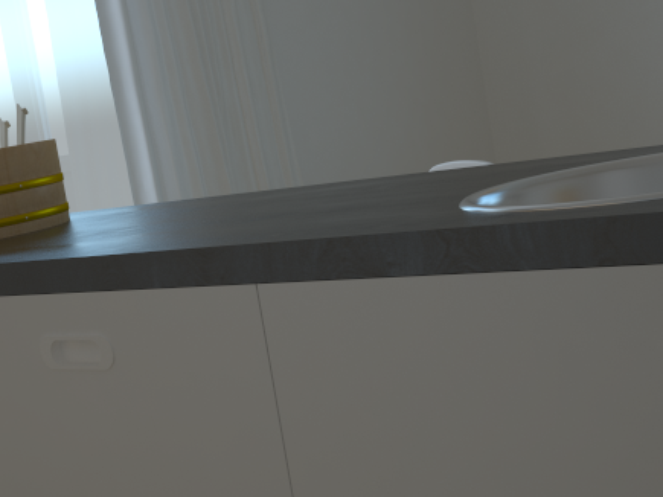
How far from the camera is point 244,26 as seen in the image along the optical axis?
4.56 metres

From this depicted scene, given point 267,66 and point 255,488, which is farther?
point 267,66

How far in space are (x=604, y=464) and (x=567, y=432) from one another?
0.04 m

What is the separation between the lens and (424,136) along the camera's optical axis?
544cm

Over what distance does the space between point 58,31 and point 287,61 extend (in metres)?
0.97

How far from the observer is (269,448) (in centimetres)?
138

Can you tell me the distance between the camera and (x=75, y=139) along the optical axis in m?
4.16

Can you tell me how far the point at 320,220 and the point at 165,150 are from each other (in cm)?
280

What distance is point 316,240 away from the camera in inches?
50.6

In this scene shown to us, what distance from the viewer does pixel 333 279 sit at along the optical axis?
1.29 meters

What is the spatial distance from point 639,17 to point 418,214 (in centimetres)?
420

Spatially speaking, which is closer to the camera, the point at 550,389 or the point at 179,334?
the point at 550,389

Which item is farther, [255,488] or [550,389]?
[255,488]

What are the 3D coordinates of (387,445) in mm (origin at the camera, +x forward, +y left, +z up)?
(1280, -52, -186)

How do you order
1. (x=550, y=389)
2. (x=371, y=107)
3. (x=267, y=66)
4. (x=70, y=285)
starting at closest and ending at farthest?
(x=550, y=389) < (x=70, y=285) < (x=267, y=66) < (x=371, y=107)

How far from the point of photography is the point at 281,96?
15.4ft

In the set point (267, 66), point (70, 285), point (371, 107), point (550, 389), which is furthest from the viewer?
point (371, 107)

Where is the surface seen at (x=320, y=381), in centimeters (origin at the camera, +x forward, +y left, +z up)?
(132, 1, -13)

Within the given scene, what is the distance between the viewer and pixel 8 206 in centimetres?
205

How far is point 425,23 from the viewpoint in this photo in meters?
5.50

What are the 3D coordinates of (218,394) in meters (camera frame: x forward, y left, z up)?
(1.41, 0.12, -0.15)

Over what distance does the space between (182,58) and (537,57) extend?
1887mm

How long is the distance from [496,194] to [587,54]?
4180mm
